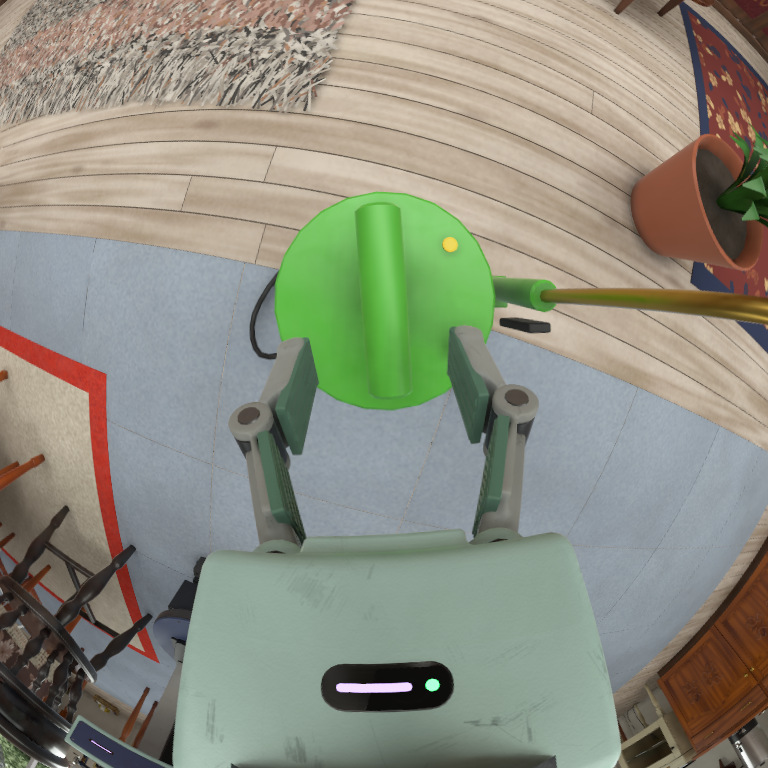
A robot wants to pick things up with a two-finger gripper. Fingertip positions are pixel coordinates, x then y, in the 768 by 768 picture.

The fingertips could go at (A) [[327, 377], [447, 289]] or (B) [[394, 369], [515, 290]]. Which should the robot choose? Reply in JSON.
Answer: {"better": "A", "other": "finger_hits_object"}

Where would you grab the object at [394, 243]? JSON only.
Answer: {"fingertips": [[343, 304], [424, 298]]}

